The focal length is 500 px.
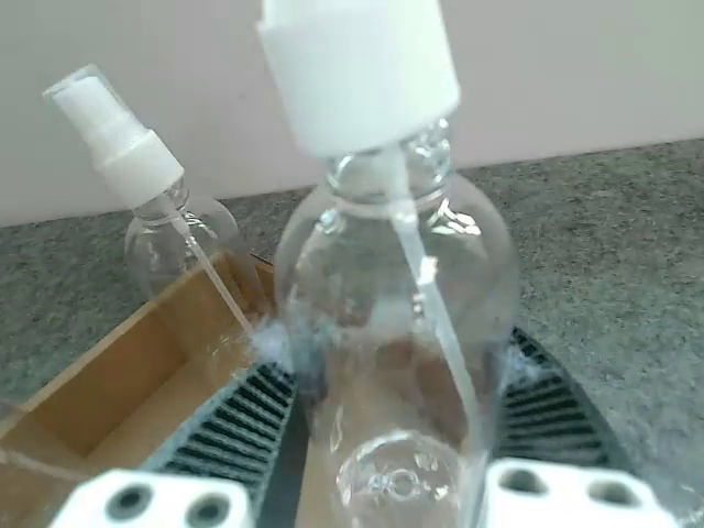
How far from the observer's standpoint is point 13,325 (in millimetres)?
285

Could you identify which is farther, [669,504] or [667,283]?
[667,283]

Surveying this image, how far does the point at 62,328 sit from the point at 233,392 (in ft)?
0.729

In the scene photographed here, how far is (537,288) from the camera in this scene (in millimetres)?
247

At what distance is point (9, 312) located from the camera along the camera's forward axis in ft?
0.962

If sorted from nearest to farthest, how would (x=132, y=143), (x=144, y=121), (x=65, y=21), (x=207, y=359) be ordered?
(x=132, y=143) < (x=207, y=359) < (x=65, y=21) < (x=144, y=121)

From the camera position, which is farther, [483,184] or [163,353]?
[483,184]

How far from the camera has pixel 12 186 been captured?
1.089 feet

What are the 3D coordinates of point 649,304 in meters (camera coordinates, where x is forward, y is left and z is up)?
(0.231, -0.138, -0.019)

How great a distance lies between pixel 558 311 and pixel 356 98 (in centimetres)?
20.0

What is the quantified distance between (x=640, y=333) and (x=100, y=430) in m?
0.243

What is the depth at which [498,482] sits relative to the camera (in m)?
0.075

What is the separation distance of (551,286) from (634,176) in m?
0.104

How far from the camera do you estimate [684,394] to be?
0.199 metres

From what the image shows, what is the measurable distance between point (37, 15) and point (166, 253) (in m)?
0.180

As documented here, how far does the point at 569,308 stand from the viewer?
236mm

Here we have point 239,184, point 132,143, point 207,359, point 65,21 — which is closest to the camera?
point 132,143

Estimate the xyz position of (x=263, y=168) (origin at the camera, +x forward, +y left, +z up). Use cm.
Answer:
(32.6, 5.8, 6.2)

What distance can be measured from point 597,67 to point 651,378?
177mm

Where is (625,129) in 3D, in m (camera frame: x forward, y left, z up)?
(0.309, -0.170, 0.083)

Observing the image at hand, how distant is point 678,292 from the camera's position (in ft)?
0.768

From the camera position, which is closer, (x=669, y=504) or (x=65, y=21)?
(x=669, y=504)

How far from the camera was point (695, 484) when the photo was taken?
0.175 m
